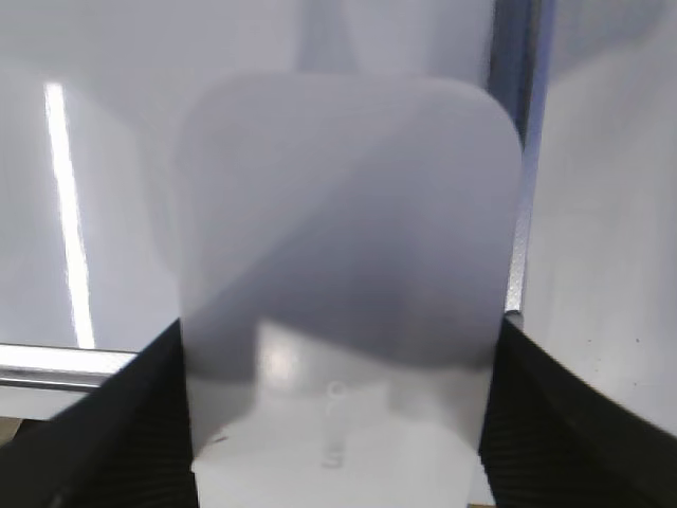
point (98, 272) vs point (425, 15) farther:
point (98, 272)
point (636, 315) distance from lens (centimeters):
20
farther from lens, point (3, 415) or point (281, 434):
point (3, 415)
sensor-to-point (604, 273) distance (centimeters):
20
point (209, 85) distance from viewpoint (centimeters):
19
